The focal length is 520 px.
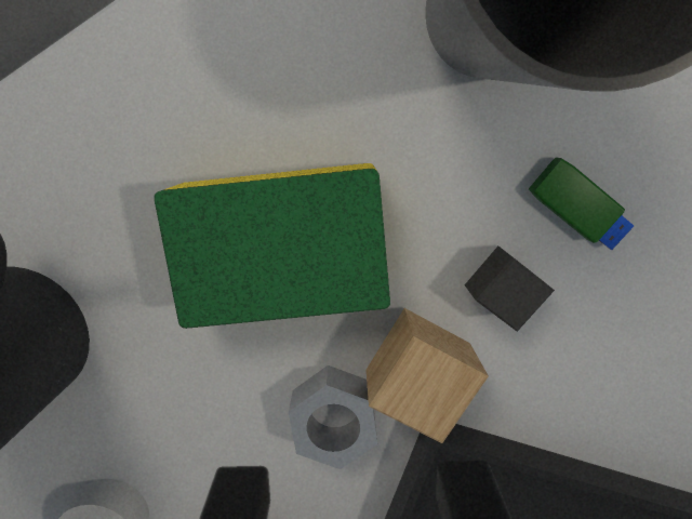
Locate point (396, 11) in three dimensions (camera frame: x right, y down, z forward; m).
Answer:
(0.021, -0.102, 0.215)

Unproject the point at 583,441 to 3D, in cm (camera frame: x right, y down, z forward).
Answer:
(12.1, 9.3, 26.5)

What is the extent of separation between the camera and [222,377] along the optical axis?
10.11 inches

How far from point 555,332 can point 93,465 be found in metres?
0.243

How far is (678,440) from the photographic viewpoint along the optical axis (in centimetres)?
26.5

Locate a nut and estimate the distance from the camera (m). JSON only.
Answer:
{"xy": [324, 437], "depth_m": 0.253}

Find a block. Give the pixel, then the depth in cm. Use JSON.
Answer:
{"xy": [424, 376], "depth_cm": 21.6}

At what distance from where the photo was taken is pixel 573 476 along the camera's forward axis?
25.0 centimetres

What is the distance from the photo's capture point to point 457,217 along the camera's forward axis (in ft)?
0.776

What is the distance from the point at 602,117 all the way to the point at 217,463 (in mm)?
247

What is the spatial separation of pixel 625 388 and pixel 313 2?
232 millimetres

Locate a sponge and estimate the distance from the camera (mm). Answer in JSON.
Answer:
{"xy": [275, 245], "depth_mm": 205}

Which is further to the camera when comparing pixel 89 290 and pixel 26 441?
pixel 26 441

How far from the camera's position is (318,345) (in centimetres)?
25.2

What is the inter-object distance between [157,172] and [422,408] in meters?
0.154

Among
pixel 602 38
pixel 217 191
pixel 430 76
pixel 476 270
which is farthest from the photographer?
pixel 476 270

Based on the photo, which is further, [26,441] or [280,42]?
[26,441]

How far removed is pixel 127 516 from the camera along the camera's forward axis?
0.843 feet

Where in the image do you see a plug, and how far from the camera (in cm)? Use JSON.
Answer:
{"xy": [581, 203], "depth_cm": 22.6}

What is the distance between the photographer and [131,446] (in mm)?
266

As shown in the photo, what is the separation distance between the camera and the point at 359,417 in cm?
23.9
